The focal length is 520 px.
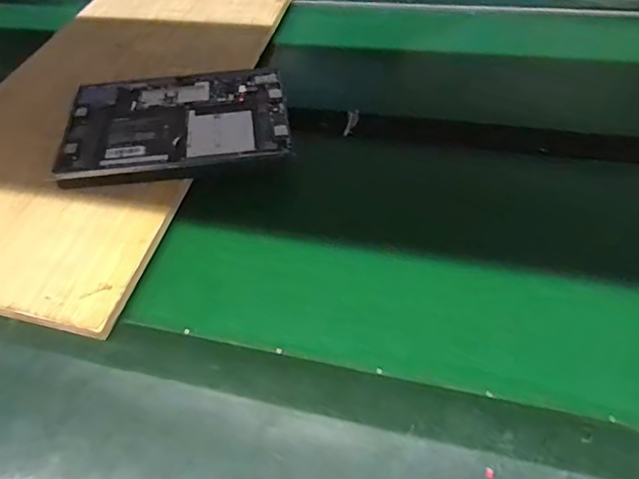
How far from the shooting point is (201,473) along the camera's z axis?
0.372m

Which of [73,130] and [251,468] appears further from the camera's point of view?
[73,130]

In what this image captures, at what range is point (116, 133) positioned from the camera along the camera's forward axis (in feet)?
1.790

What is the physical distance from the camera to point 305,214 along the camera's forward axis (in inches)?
23.84

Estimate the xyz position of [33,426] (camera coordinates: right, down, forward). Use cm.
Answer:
(-22.8, 14.8, 39.9)

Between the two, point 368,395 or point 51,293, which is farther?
point 51,293

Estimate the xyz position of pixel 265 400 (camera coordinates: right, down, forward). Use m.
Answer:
(-0.044, 0.123, 0.408)

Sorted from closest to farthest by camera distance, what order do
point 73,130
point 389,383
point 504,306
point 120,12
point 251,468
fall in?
1. point 251,468
2. point 389,383
3. point 504,306
4. point 73,130
5. point 120,12

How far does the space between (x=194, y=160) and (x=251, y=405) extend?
25.8cm

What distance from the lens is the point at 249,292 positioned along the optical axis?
479 millimetres

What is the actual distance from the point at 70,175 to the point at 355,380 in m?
0.354

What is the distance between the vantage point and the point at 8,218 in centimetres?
50.9

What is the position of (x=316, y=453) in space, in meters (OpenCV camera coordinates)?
(-0.004, 0.153, 0.387)

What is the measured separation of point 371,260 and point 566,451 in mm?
219

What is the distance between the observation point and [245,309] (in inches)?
18.50

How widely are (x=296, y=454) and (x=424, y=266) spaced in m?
0.226

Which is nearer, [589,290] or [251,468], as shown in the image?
[251,468]

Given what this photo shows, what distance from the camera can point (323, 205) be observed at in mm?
612

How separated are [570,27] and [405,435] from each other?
81.6 centimetres

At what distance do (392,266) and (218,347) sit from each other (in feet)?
0.617

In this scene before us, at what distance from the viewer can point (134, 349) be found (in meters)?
0.435

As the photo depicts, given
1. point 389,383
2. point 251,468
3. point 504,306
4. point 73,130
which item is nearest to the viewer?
point 251,468

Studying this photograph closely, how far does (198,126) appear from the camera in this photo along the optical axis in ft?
1.850
